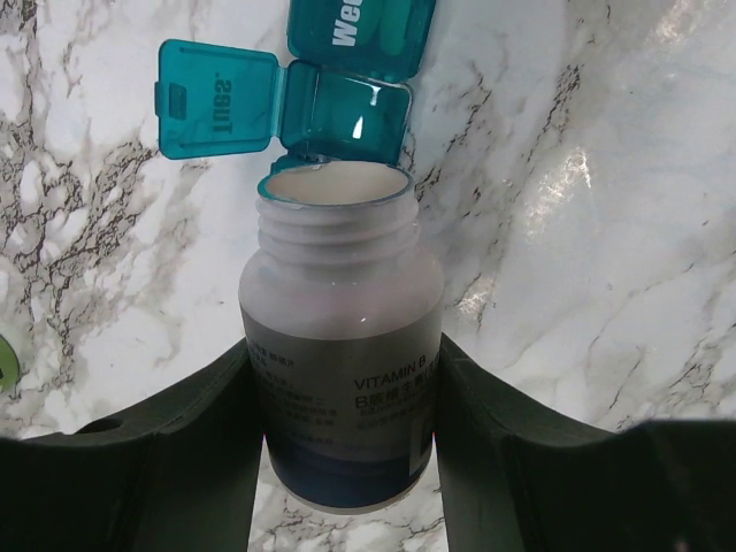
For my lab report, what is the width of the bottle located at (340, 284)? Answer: 4.5 cm
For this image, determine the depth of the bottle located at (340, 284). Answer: 9.3 cm
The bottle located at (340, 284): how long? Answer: 9.2 cm
